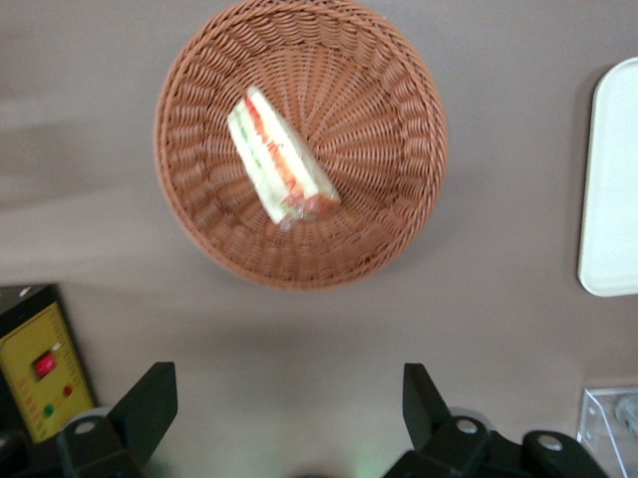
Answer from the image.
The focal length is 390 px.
Where in the image do you see the yellow panel, and how far from the camera (in metres)?
=> (39, 367), 0.465 m
Find the sandwich. Give the pixel, then the depth in metres.
=> (280, 158), 0.341 m
